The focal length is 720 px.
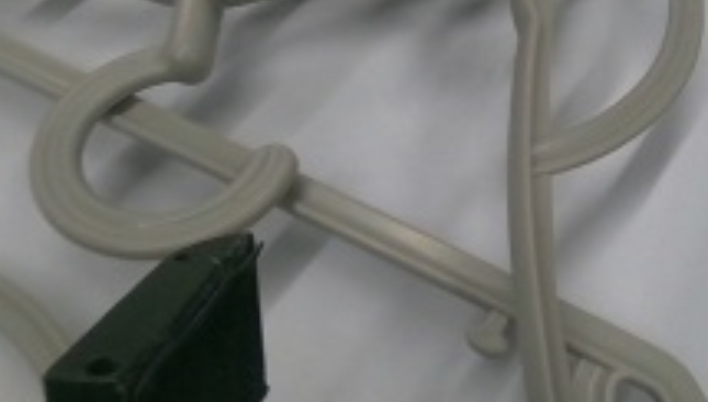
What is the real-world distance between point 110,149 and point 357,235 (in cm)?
8.2

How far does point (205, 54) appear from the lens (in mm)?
197

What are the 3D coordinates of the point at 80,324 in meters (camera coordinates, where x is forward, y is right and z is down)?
(0.187, -0.067, 0.031)

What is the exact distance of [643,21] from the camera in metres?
0.219

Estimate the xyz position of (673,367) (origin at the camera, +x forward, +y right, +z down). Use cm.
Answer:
(15.5, 7.3, 3.8)

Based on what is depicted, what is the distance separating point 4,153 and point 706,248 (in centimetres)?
19.5

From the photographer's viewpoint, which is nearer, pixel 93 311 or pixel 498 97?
pixel 93 311

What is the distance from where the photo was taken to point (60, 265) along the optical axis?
0.641 feet

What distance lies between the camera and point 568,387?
0.154 metres

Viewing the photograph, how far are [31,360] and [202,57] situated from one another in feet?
0.280

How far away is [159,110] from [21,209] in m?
0.048

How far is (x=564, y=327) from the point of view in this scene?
0.523 ft

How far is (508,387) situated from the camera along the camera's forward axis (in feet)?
0.554

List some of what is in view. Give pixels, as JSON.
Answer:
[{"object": "tangled grey hangers", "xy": [535, 169]}]

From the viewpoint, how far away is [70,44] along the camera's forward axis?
230 mm

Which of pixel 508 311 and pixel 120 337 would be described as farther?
pixel 508 311

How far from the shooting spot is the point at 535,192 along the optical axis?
0.563 ft

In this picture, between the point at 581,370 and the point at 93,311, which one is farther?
the point at 93,311
